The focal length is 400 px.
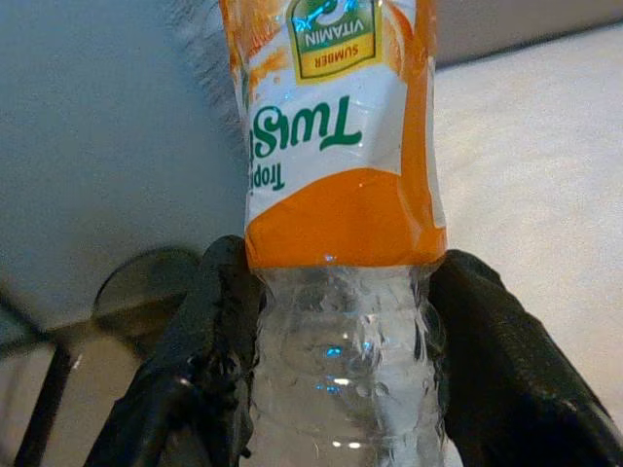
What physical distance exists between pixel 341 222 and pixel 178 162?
79.5cm

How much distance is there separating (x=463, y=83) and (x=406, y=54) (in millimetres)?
427

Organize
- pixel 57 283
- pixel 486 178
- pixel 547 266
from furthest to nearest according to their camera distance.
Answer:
1. pixel 57 283
2. pixel 486 178
3. pixel 547 266

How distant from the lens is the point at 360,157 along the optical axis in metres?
0.069

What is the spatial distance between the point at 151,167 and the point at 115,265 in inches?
10.48

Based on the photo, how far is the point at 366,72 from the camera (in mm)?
71

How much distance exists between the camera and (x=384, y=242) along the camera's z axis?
0.069 meters

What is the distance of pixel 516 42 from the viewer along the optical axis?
470 mm

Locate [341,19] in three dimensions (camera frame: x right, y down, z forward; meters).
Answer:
(0.005, -0.038, 0.071)

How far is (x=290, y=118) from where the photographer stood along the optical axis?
74 mm

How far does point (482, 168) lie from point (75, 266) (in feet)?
2.954

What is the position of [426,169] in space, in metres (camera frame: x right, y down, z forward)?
(0.021, -0.011, 0.073)

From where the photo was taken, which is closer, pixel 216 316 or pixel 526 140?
pixel 216 316

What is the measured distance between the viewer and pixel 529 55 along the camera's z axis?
17.94 inches

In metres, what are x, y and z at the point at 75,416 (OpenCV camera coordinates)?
(-0.547, 0.436, 0.907)

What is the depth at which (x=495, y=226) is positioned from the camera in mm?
279

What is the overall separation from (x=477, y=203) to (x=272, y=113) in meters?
0.261

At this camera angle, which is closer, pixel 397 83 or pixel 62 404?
pixel 397 83

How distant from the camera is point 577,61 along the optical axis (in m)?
0.422

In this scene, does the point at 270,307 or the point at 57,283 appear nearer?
the point at 270,307

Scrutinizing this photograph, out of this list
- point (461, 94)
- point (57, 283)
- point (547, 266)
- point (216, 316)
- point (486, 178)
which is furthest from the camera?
point (57, 283)

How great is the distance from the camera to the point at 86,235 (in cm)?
86.0

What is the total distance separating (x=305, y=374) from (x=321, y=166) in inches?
1.51
